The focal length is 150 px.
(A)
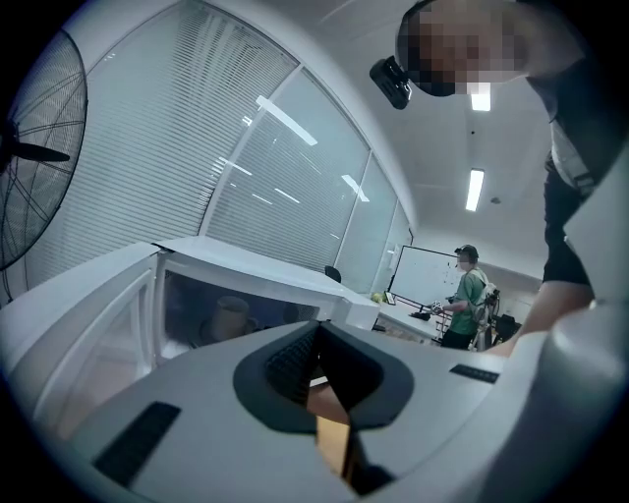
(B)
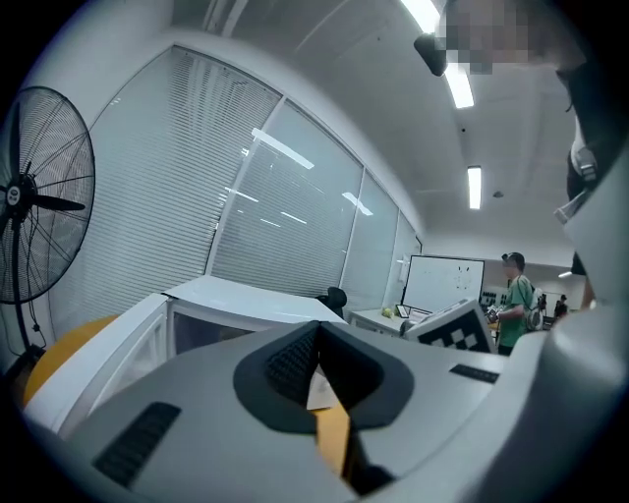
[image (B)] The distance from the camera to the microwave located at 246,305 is 0.32 meters.
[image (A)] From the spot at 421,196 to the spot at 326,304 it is 4.11 meters.
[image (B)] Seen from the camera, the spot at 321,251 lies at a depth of 1.22 meters.
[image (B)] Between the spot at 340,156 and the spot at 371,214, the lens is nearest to the spot at 340,156.
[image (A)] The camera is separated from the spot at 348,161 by 1.23 meters.
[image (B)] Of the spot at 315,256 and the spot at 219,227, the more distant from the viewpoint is the spot at 315,256.
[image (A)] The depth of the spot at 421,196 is 3.13 meters.
